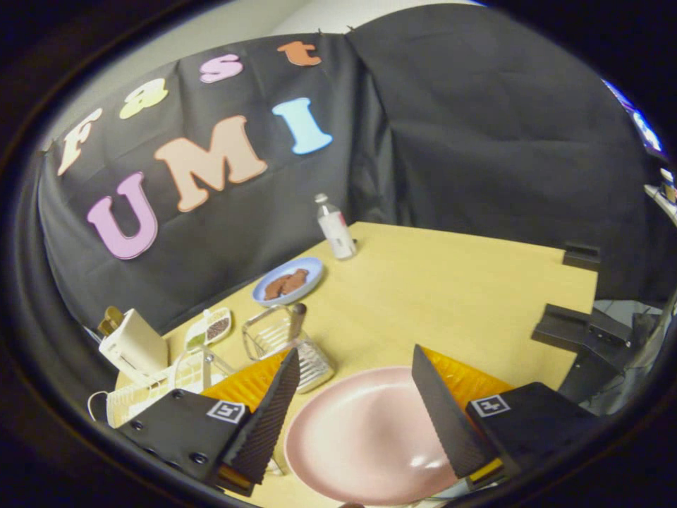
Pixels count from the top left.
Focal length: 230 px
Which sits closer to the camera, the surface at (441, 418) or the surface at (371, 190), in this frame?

the surface at (441, 418)

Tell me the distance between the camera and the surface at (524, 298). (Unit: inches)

10.9 inches

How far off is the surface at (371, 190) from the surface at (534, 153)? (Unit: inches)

30.0 inches

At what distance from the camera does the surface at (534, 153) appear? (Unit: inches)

19.5 inches

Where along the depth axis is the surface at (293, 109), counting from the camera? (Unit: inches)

32.1 inches

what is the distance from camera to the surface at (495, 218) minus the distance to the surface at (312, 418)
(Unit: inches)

22.5 inches

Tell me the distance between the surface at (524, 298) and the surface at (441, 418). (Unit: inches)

12.9 inches

